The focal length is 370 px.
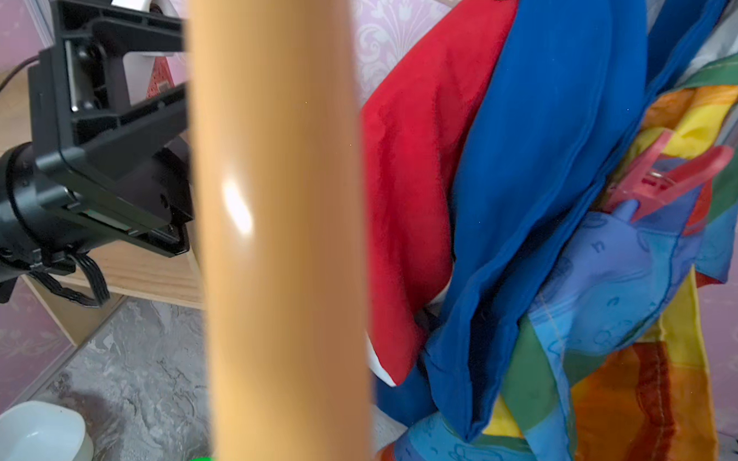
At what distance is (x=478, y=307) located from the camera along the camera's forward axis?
191mm

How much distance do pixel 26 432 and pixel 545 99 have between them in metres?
0.819

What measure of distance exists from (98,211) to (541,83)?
0.656ft

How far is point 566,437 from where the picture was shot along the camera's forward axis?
0.188 meters

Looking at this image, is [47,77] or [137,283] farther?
[137,283]

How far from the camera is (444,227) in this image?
8.25 inches

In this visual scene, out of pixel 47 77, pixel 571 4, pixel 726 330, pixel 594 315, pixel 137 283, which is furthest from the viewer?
pixel 726 330

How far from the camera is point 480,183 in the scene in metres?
0.193

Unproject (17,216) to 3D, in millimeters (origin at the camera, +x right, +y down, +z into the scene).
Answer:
(-163, -6, 147)

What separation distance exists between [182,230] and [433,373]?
0.552ft

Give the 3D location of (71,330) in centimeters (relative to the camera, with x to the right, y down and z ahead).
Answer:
(-60.8, 19.1, 66.5)

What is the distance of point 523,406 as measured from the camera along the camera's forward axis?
177mm

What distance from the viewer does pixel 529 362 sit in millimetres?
176

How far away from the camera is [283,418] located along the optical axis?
5.9cm

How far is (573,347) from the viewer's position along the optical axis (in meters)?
0.212

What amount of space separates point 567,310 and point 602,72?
9.3 cm

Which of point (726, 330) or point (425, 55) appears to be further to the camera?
point (726, 330)

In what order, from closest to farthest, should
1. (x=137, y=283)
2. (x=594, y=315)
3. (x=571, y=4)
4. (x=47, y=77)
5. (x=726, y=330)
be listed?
(x=47, y=77) → (x=571, y=4) → (x=594, y=315) → (x=137, y=283) → (x=726, y=330)

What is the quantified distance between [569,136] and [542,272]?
0.183 feet

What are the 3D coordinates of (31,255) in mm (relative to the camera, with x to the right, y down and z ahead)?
(-166, 12, 157)

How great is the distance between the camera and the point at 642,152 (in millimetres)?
186

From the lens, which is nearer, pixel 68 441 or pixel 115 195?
pixel 115 195

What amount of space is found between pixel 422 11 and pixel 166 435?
0.694 m
